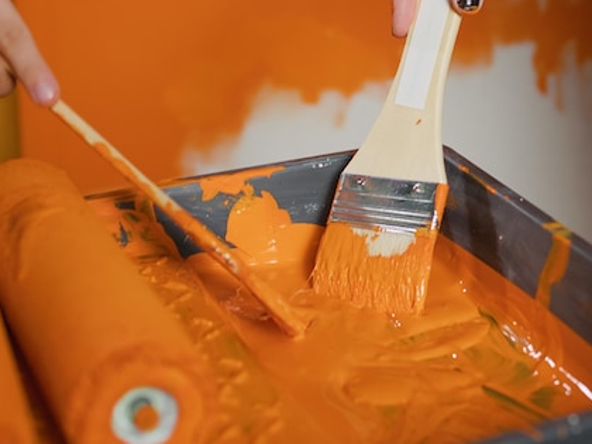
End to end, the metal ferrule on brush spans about 5 cm.
